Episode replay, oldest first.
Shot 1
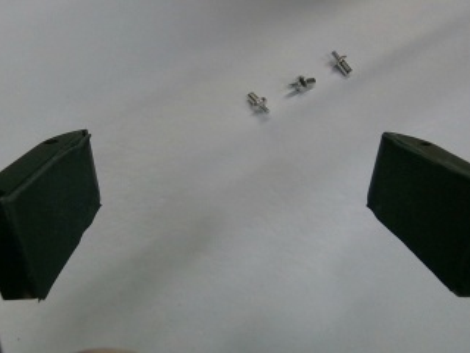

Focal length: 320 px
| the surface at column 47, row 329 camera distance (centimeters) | 12.7 |
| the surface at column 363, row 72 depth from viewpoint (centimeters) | 20.7 |
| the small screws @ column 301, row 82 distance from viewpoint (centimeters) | 19.6 |
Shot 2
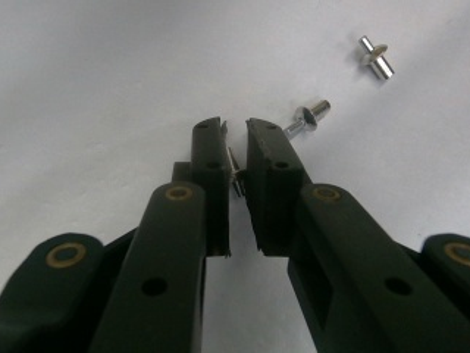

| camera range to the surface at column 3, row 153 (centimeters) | 10.2 |
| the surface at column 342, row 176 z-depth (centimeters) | 11.6 |
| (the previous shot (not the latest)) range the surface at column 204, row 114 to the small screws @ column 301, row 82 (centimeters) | 6.3 |
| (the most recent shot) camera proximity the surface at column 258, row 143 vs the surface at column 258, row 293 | surface at column 258, row 143 |
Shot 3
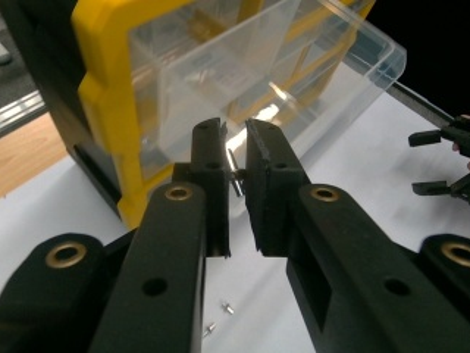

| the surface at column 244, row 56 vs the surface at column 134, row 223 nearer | surface at column 244, row 56 |
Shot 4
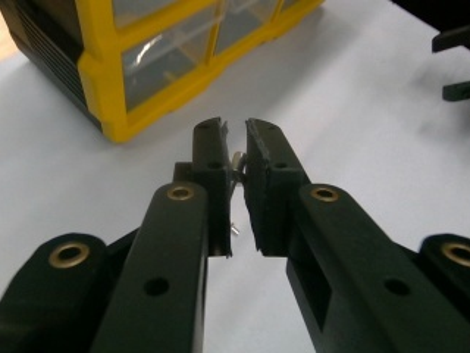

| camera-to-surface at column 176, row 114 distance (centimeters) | 34.4 |
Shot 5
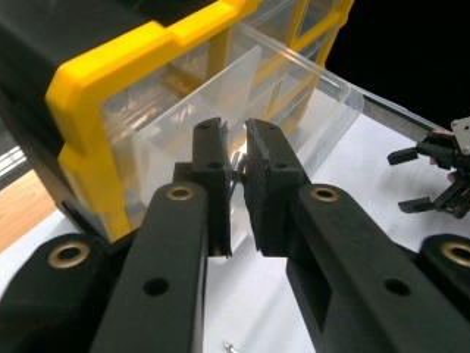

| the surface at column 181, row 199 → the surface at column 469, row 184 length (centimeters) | 47.3 |
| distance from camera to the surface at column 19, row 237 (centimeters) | 42.2 |
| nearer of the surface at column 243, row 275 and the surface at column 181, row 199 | surface at column 181, row 199 |
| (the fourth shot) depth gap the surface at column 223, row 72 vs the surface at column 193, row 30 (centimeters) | 12.6 |
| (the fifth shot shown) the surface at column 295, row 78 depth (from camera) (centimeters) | 21.7 |
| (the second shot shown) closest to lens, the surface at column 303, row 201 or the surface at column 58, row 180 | surface at column 303, row 201 |
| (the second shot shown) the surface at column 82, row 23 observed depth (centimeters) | 10.6 |
